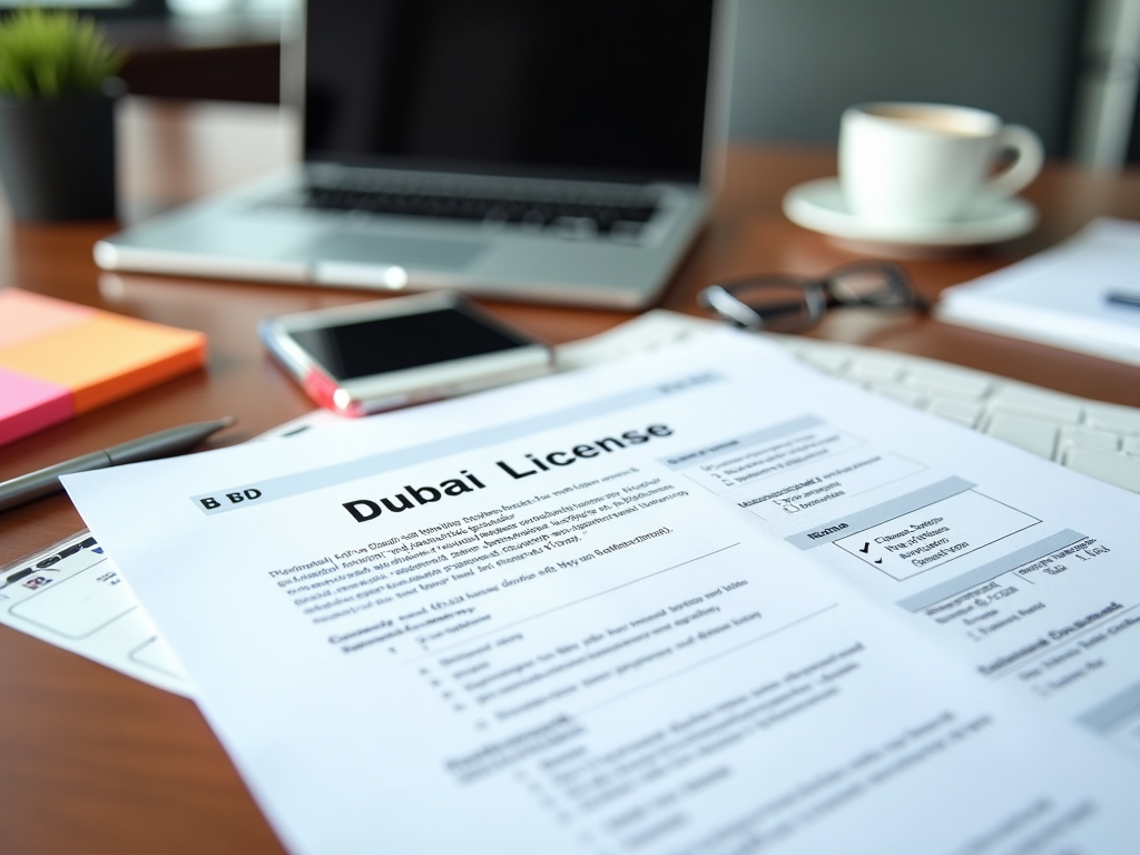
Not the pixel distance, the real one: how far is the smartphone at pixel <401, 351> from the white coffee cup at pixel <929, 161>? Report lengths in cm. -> 36.4cm.
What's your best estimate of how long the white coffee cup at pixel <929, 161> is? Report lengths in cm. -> 12.4cm.
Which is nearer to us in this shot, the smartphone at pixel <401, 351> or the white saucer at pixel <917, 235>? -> The smartphone.
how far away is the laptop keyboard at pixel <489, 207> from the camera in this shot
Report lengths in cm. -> 97.0cm.
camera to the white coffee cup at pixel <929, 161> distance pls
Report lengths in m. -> 0.937m.
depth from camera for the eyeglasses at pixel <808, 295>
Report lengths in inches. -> 34.0in.
